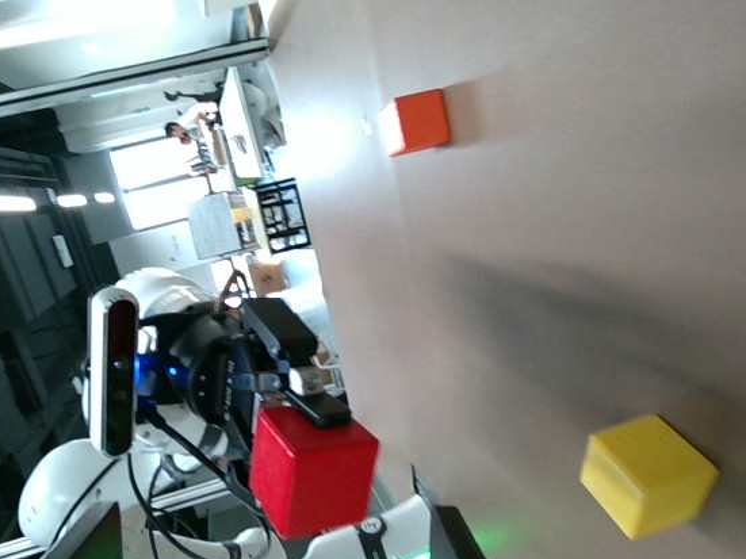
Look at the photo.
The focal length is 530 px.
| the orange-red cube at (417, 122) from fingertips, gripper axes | Right by 11.2 cm, up by 21.6 cm, forward by 36.7 cm |
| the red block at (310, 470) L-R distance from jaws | Right by 0.9 cm |
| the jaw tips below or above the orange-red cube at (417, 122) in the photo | Below |
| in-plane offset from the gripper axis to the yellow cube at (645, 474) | Right by 20.5 cm, down by 4.3 cm |
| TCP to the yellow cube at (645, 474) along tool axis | 13.5 cm |
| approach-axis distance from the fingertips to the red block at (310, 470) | 5.4 cm |
